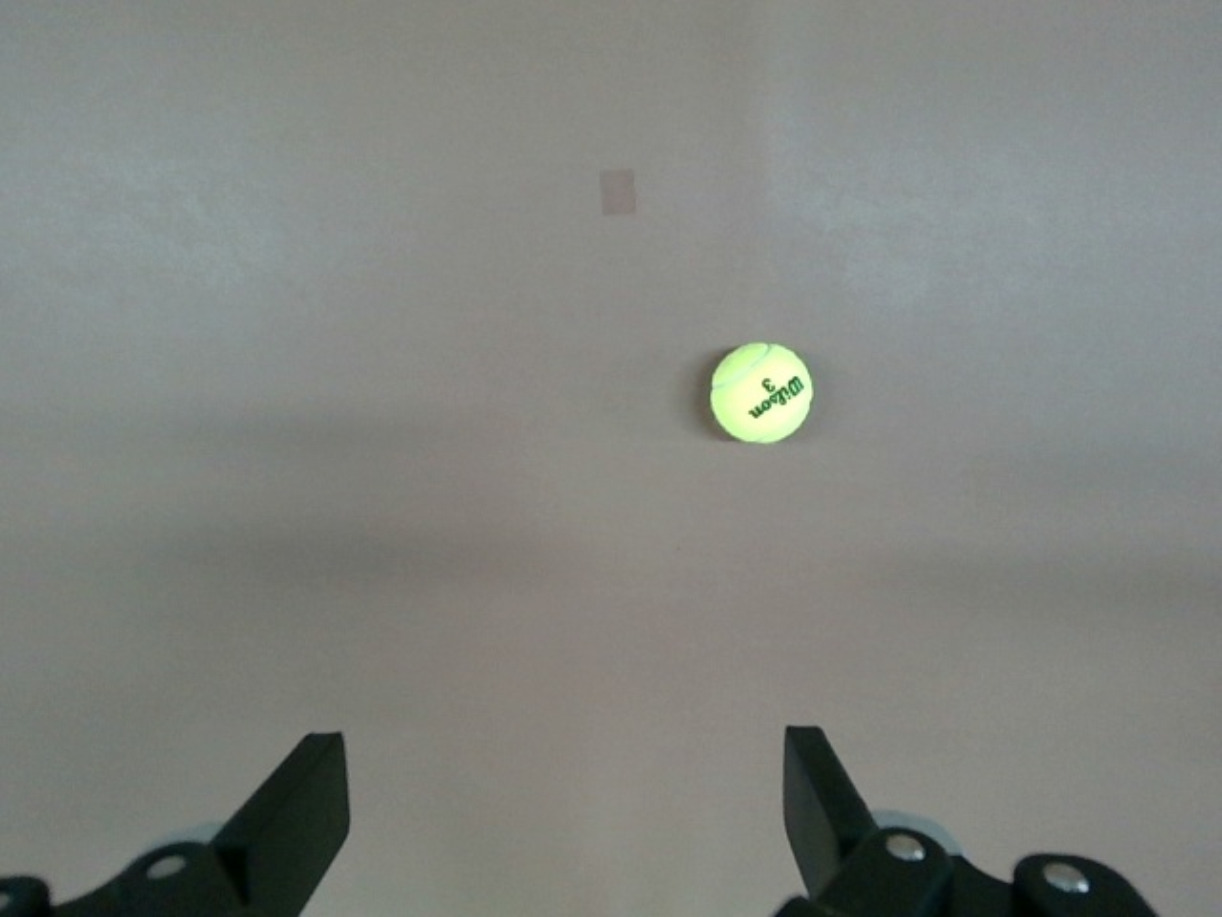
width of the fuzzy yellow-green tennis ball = 6.6cm
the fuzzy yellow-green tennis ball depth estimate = 48.2cm
